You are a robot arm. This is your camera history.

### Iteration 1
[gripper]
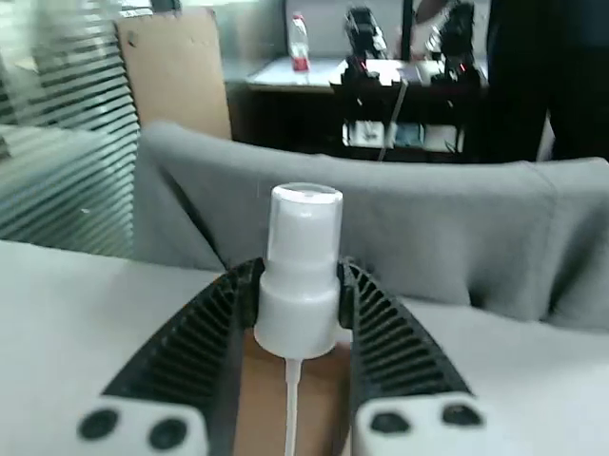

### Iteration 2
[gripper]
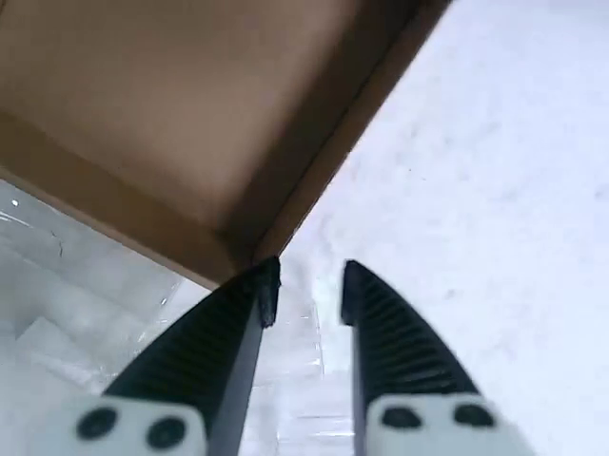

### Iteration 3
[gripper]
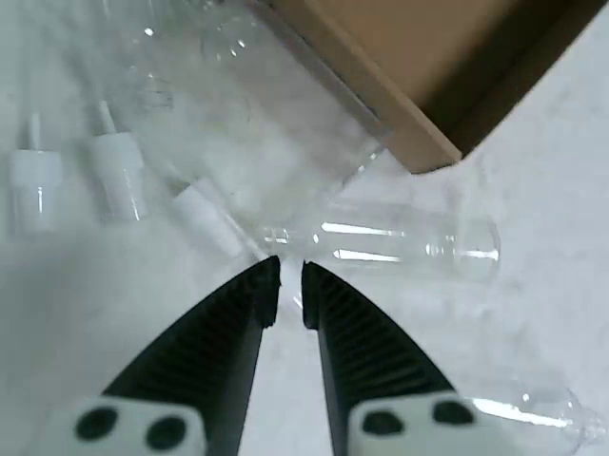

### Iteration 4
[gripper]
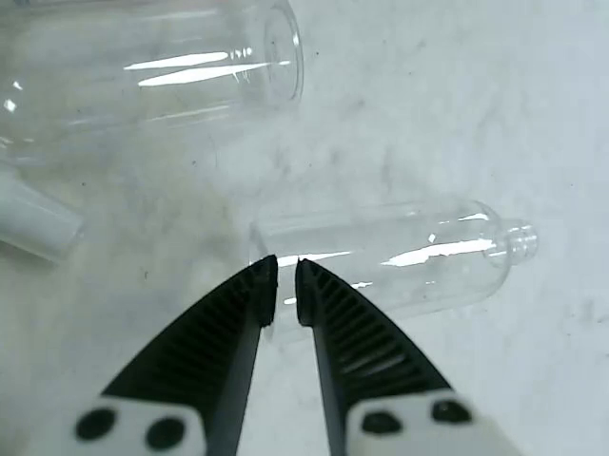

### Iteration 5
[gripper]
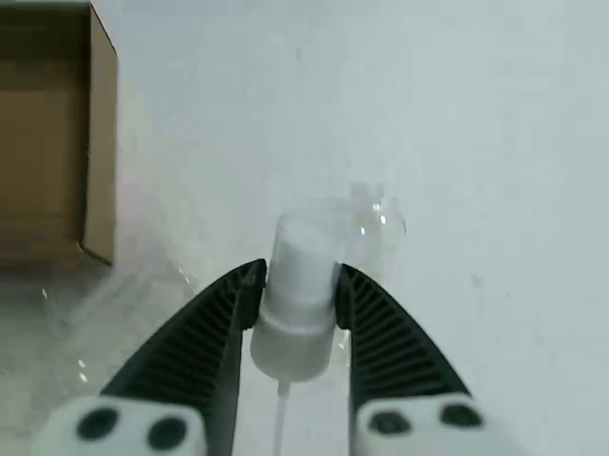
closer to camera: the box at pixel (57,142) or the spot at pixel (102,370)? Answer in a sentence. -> Out of the box at pixel (57,142) and the spot at pixel (102,370), closest to the camera is the spot at pixel (102,370).
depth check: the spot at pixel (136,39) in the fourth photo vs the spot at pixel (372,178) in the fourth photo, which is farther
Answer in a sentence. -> Between the spot at pixel (136,39) in the fourth photo and the spot at pixel (372,178) in the fourth photo, the one lying at greater depth is the spot at pixel (372,178) in the fourth photo.
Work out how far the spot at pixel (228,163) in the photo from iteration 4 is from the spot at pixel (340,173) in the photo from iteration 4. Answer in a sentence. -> The spot at pixel (340,173) in the photo from iteration 4 lies at a distance from the spot at pixel (228,163) in the photo from iteration 4 of about 2.1 inches.
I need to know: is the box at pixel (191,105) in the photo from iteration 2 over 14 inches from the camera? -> No.
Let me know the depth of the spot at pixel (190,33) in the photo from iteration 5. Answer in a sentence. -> The spot at pixel (190,33) in the photo from iteration 5 is at a depth of 14.4 inches.
